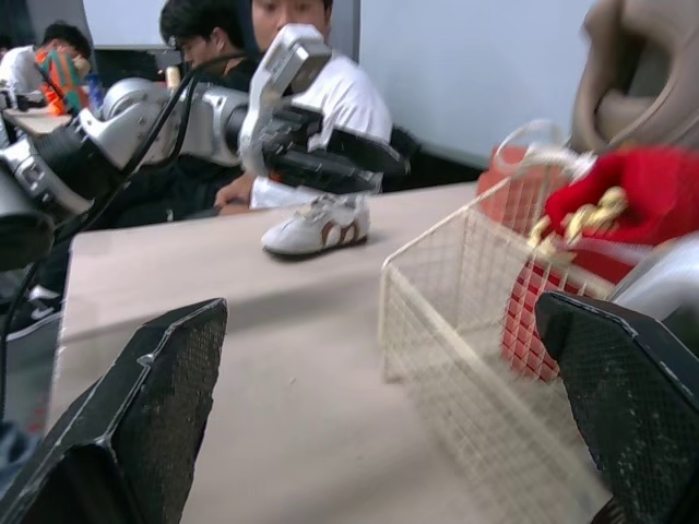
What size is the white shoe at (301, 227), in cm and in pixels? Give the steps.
Actual size ≈ 14.6 cm
Opposite edges: (263, 237), (368, 212)
Size in pixels = sqrt((368 - 263)^2 + (237 - 212)^2) = 108 px
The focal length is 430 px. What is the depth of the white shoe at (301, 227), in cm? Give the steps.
Depth = focal length * actual size / size in pixels = 430 * 14.6 / 108 = 58.1 cm
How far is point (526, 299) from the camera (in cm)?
27.1
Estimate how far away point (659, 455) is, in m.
0.064
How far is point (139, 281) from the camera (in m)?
0.504
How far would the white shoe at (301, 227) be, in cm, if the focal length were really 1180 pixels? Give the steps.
Depth = focal length * actual size / size in pixels = 1180 * 14.6 / 108 = 159.5 cm
